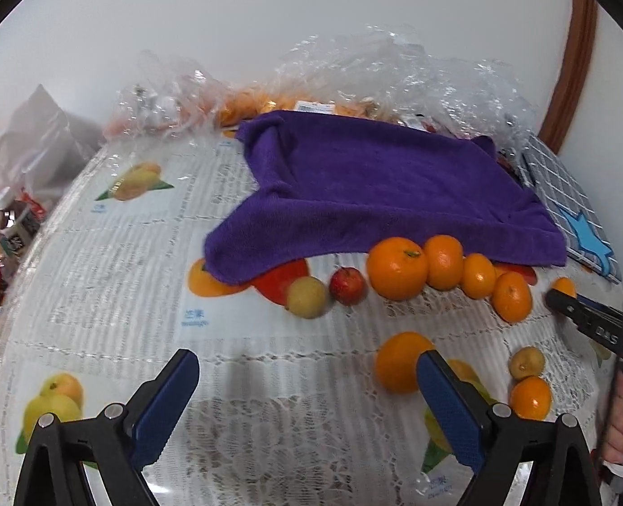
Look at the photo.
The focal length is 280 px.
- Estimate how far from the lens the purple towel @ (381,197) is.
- approx. 261 mm
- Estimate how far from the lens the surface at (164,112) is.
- approx. 279 mm
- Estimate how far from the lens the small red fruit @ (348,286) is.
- approx. 166 mm
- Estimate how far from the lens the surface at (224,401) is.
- approx. 122 mm
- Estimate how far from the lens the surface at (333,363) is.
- approx. 146 mm
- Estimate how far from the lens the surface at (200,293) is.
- approx. 166 mm
